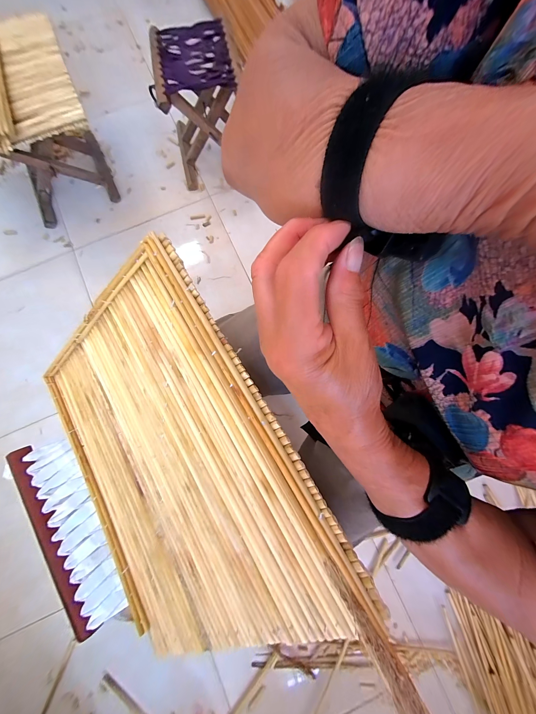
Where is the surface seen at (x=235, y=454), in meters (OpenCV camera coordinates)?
(-0.036, 0.108, 0.271)

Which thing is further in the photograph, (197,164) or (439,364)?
(197,164)

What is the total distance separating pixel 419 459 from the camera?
0.167m

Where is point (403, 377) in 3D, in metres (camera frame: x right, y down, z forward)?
(0.128, 0.019, 0.233)

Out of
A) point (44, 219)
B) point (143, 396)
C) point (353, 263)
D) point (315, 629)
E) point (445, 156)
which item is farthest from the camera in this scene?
point (44, 219)

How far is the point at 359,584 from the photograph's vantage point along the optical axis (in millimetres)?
219

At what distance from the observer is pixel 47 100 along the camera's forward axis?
1.938ft

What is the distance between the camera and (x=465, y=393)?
17.5 cm

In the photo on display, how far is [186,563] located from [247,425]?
0.222 meters

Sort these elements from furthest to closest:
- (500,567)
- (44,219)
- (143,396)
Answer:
1. (44,219)
2. (143,396)
3. (500,567)

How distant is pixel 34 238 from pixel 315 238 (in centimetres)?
107.8

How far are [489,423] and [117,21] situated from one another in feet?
5.270

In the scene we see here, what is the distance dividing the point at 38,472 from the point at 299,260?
542mm

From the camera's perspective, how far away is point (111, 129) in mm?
863

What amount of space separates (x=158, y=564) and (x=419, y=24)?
1.772 feet

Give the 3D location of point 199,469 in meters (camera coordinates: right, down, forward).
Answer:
(-0.083, 0.136, 0.295)

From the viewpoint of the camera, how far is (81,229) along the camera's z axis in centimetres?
80.2

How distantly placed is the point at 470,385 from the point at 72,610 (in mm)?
589

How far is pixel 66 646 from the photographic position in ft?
1.965

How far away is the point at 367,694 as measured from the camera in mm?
621

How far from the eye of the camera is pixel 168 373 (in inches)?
11.99

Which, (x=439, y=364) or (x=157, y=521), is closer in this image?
(x=439, y=364)
